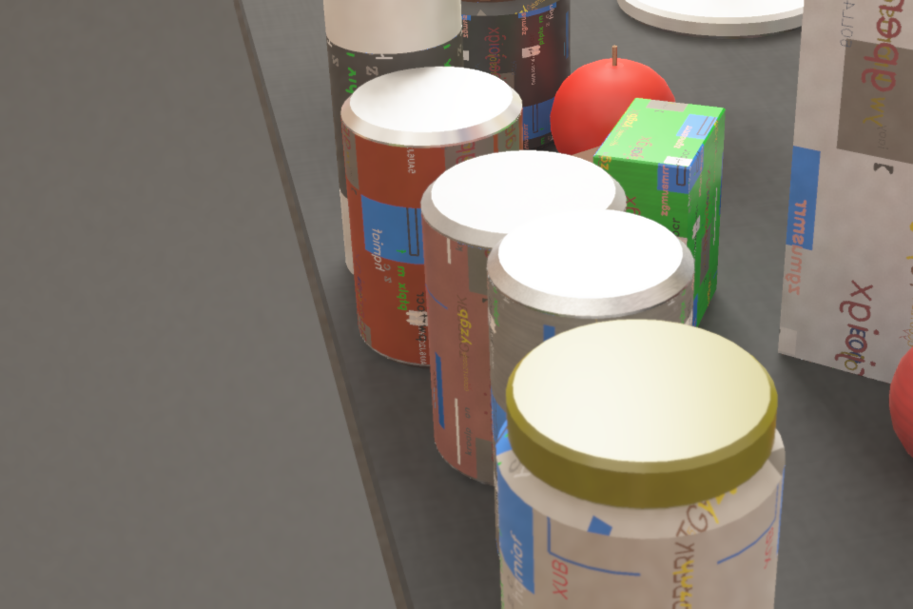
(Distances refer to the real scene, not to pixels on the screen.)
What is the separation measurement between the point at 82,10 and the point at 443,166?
309.8cm

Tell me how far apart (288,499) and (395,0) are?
1387mm

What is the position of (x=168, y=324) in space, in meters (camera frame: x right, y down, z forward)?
(-0.426, 0.030, 2.365)

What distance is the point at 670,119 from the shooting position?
670 millimetres

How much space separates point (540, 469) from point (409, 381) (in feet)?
0.873

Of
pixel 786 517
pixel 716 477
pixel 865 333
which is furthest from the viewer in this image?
pixel 865 333

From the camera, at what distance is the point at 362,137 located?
0.630 meters

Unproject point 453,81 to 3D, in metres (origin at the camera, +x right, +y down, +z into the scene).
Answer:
(-0.001, -0.093, 0.663)

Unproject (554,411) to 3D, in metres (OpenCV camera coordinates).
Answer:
(0.025, 0.028, 0.412)

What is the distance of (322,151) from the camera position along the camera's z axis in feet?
2.848

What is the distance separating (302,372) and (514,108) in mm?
1625

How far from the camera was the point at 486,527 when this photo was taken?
1.916 ft

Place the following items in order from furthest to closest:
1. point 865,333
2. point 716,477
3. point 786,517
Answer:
point 865,333, point 786,517, point 716,477

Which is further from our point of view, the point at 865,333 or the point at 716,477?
the point at 865,333

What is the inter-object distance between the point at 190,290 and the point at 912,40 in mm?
1958

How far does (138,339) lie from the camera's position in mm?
2334

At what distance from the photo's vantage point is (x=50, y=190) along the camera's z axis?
9.092 feet

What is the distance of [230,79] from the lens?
3.172m

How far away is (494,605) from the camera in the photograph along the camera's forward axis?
0.547m

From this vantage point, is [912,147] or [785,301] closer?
[912,147]

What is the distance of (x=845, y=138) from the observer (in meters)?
0.613

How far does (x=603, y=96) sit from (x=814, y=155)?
0.596 feet

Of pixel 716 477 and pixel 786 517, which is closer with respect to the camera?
pixel 716 477
